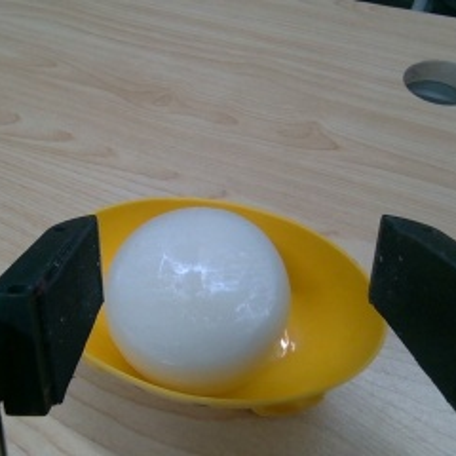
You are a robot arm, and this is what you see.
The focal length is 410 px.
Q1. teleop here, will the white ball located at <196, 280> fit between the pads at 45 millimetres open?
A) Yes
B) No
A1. B

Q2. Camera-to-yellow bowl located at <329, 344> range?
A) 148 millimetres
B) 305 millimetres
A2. A

